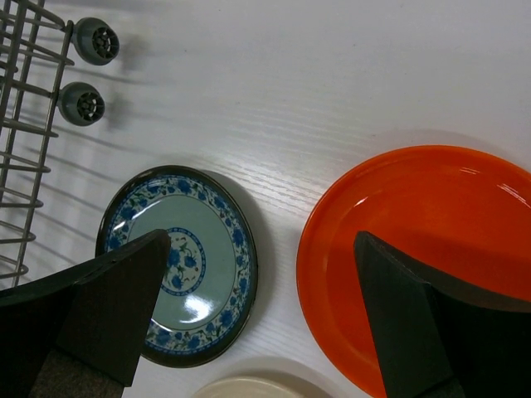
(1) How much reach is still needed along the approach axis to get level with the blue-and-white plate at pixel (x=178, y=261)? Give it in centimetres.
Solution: roughly 4 centimetres
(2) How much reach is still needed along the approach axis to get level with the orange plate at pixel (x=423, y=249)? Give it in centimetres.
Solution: roughly 2 centimetres
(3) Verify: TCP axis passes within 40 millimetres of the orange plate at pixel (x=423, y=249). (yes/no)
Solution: no
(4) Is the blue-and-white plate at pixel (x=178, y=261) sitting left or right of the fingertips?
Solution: left
